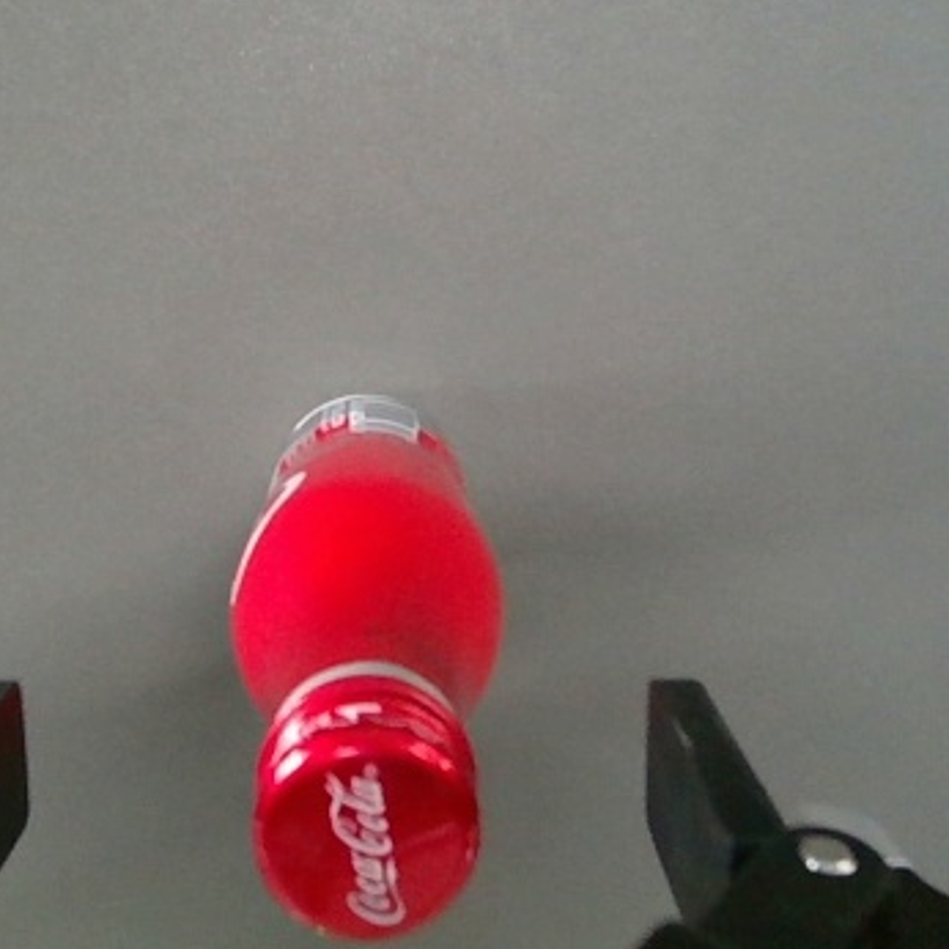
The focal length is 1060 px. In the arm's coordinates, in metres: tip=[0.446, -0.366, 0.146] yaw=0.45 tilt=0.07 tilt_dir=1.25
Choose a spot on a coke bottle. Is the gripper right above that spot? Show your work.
Coke bottle: at (360, 596)
Going straight down, the gripper lands at: (324, 699)
Offset right in the image ≈ 0.006 m
Offset up in the image ≈ 0.013 m
Image right, in the arm's axes = (cos(yaw), sin(yaw)) = (cos(0.45), sin(0.45)) = (0.900, 0.435)
Image up, in the arm's axes = (-sin(yaw), cos(yaw)) = (-0.435, 0.900)
Move = offset right · image right + offset up · image up = 0.006 · (0.900, 0.435) + 0.013 · (-0.435, 0.900) = (0.000, 0.014) m
Goal = tip + move = (0.446, -0.366) + (0.000, 0.014) = (0.446, -0.352) m
Distance to move = √(0.000² + 0.014²) = 0.014 m
Lined up (within 0.02 m)? 0.014 < 0.02, so yes
